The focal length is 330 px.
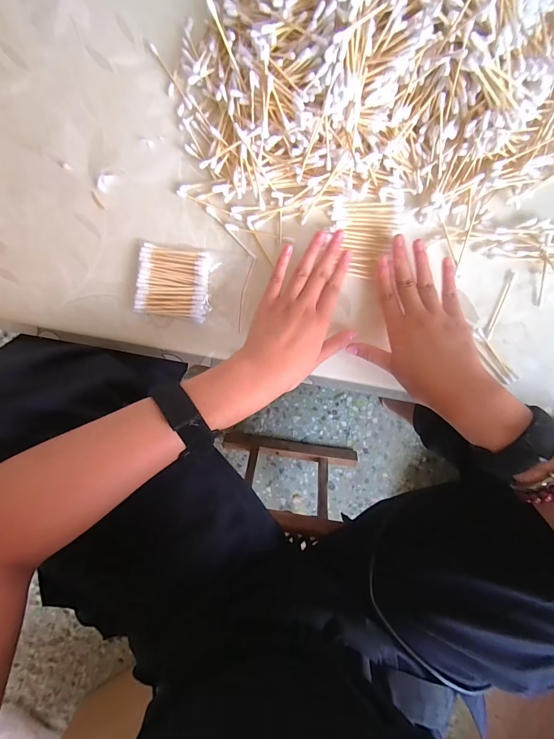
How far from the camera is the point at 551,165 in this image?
1.005 ft

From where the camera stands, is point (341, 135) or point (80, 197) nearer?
point (341, 135)

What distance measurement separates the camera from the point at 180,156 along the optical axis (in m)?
0.33

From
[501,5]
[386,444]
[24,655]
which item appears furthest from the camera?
[24,655]

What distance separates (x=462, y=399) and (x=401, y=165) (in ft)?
0.74

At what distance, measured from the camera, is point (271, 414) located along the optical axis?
776 mm

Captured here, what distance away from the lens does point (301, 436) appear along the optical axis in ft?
2.54

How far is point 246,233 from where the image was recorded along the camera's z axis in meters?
0.33

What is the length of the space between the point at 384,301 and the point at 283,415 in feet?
1.61

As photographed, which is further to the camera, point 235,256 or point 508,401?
point 235,256

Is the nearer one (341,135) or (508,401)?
(508,401)

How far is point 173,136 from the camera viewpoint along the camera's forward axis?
0.33 metres

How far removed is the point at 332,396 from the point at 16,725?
1.22m

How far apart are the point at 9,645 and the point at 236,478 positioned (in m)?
0.26

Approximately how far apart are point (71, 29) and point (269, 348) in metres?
0.37

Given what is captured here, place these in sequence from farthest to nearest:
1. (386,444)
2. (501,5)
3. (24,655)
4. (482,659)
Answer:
(24,655)
(386,444)
(482,659)
(501,5)

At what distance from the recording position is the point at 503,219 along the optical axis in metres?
0.32

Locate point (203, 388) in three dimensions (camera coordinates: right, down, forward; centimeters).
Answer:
(-5.7, 1.5, 25.3)

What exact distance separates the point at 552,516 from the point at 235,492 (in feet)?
0.99

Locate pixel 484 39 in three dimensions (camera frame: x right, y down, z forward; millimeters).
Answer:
(157, -249, 248)

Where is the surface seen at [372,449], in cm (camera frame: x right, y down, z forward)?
(22.1, 18.7, 76.5)

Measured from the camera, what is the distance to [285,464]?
78.1 cm

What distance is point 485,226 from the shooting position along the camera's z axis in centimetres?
31.8
